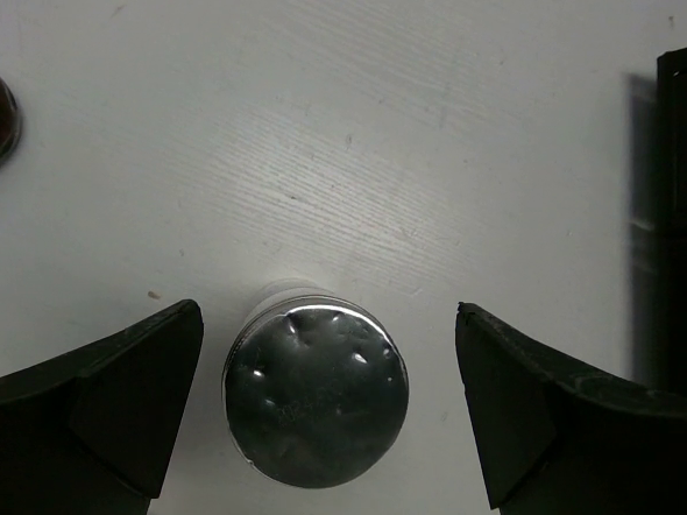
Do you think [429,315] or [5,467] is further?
[429,315]

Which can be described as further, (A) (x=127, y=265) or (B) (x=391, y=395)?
(A) (x=127, y=265)

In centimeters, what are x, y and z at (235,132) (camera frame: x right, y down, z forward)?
(-6.5, -7.6, 27.7)

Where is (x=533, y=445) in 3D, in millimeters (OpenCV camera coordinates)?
(37, 36, 87)

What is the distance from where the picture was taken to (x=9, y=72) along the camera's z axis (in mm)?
255

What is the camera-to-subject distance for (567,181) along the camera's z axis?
31.7 centimetres

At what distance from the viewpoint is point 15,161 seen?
25.5cm

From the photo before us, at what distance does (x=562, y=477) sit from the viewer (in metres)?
0.08

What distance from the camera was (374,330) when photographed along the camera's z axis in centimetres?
14.0

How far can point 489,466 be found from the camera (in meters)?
0.11

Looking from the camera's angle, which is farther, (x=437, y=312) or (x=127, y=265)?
(x=437, y=312)

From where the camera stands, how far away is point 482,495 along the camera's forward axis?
0.990 ft

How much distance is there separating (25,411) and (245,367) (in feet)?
0.22

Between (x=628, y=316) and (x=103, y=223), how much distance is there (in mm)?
354

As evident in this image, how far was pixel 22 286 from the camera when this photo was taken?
0.837 feet

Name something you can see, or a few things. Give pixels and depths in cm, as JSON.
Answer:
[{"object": "dented silver lid", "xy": [316, 393], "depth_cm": 13.5}, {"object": "white table", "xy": [387, 117], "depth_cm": 29.4}]

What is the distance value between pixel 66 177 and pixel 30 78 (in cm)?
5.9
